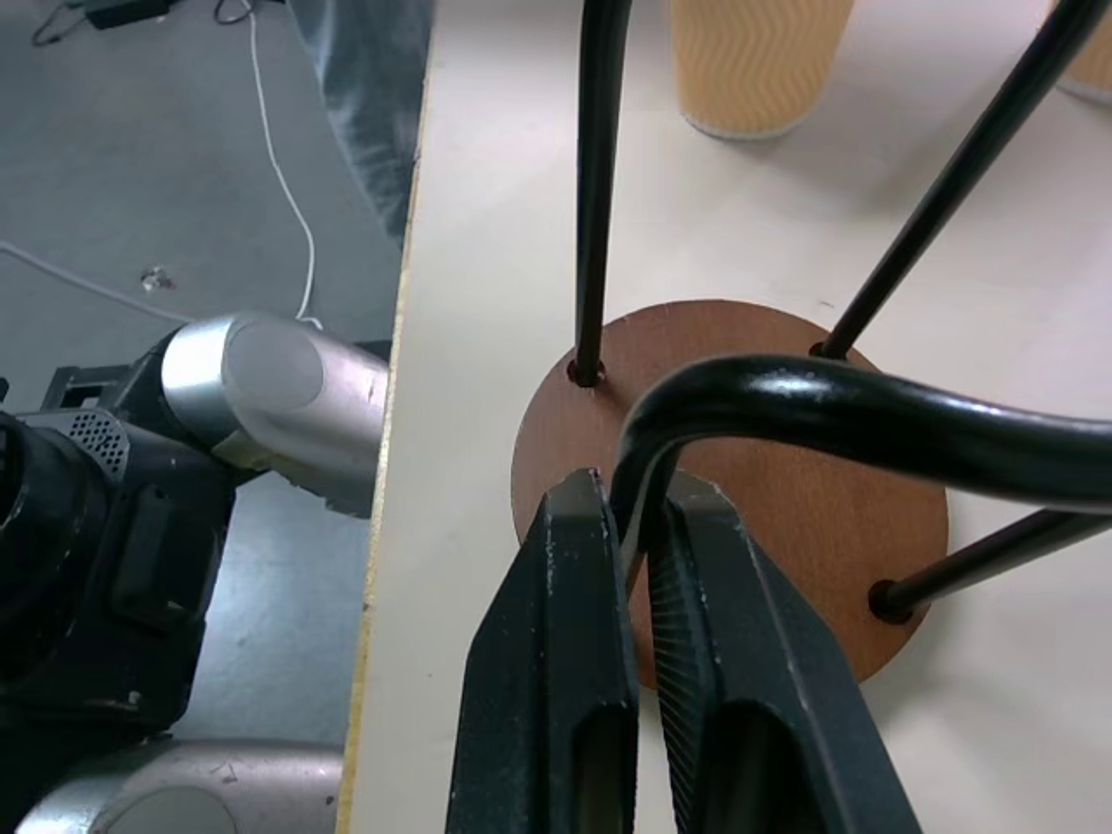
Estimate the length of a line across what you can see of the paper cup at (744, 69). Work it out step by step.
True size: about 5.2 cm
Opposite edges: (675, 69), (829, 69)
Size in pixels = 829 - 675 = 154 px
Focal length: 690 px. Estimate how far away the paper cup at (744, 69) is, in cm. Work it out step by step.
Distance from the camera = focal length * true size / size in pixels = 690 * 5.2 / 154 = 23.3 cm
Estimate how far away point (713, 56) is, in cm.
22.3
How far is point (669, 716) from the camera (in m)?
0.072
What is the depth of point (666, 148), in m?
0.253
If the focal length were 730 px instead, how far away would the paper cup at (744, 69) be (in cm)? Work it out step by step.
Distance from the camera = focal length * true size / size in pixels = 730 * 5.2 / 154 = 24.6 cm
